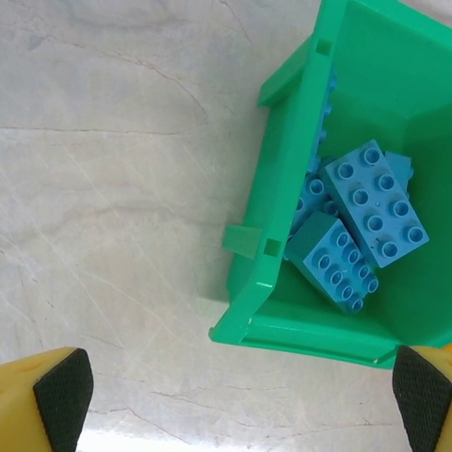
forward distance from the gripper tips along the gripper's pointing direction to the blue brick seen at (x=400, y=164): 15 centimetres.
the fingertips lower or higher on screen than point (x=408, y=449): Higher.
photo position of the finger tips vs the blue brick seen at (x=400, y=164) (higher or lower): Lower.
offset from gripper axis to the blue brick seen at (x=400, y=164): Right by 10 centimetres / up by 1 centimetre.
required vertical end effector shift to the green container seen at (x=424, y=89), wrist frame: Up by 5 centimetres.
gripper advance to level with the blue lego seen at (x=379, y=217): 11 centimetres.
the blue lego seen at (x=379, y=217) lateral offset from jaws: Right by 7 centimetres.
